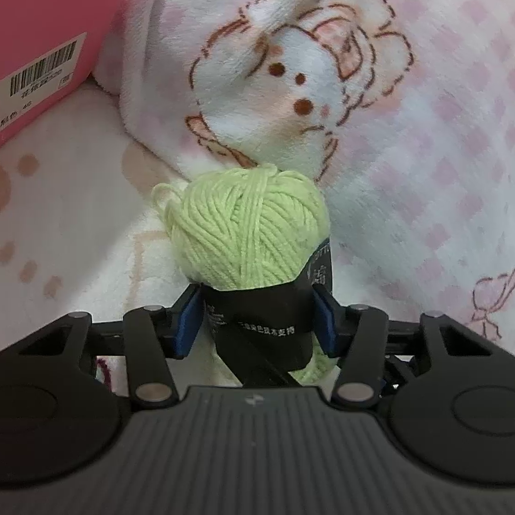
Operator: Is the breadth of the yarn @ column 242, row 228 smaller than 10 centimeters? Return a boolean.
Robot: true
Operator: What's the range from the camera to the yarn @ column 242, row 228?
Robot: around 126 millimeters
